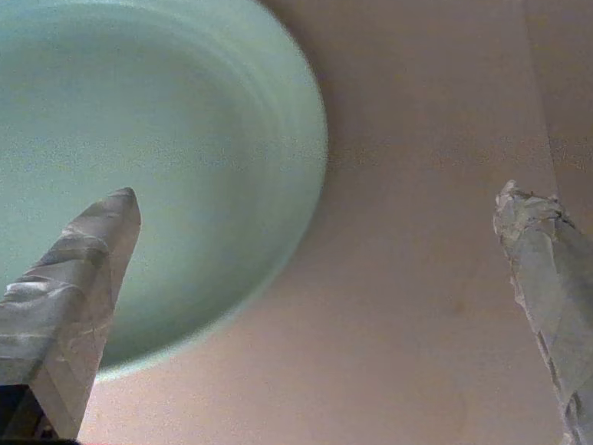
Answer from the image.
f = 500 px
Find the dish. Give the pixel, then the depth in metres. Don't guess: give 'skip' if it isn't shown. (19, 144), 0.207 metres
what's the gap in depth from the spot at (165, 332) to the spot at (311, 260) 0.028 metres.
